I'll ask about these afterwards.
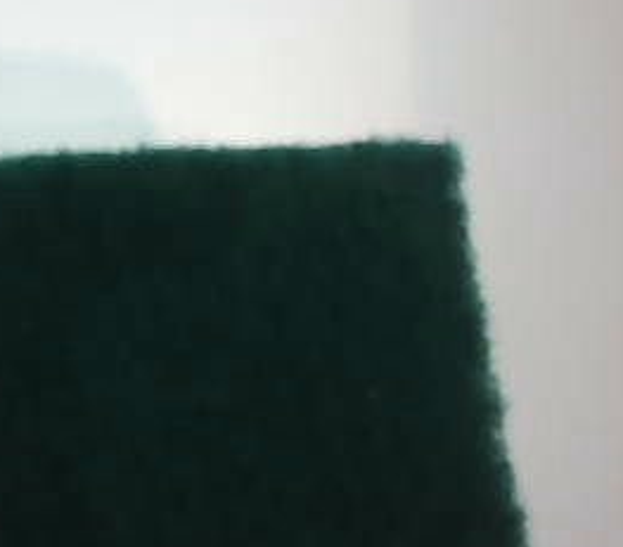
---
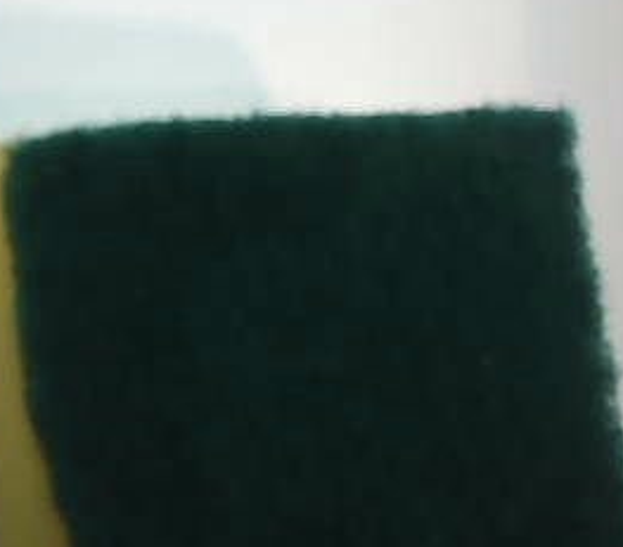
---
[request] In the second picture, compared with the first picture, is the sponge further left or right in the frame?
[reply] right
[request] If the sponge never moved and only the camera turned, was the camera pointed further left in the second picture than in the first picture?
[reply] yes
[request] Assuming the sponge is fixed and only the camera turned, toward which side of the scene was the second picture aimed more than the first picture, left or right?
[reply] left
